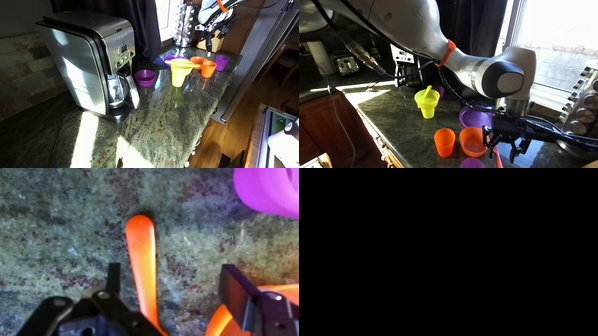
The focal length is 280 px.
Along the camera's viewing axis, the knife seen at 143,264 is 8.7 inches out.
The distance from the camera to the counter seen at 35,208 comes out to 8.3 inches.
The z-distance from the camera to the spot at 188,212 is 8.9 inches.
